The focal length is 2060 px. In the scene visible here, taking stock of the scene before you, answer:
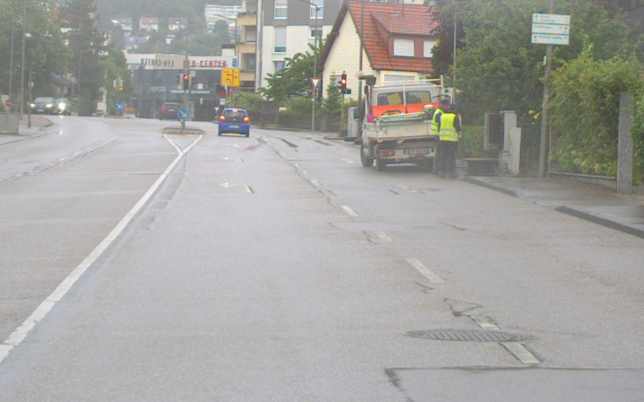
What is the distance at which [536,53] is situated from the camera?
164ft

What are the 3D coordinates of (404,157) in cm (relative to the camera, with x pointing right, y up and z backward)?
(204, 106, -5102)

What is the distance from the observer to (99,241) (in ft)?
76.1

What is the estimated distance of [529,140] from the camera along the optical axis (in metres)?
49.3

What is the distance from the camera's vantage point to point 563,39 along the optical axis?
4448 cm

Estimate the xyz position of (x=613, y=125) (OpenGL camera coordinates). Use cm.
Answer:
(555, 143, -3929)

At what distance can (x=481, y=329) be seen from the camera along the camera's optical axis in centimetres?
1511

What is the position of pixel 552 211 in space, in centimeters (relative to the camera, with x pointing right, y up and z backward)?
(348, -15, -3112)

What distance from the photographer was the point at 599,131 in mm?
41005

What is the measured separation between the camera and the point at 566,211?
31056 mm

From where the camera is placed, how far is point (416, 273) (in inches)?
770

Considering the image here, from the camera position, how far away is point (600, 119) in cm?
4112
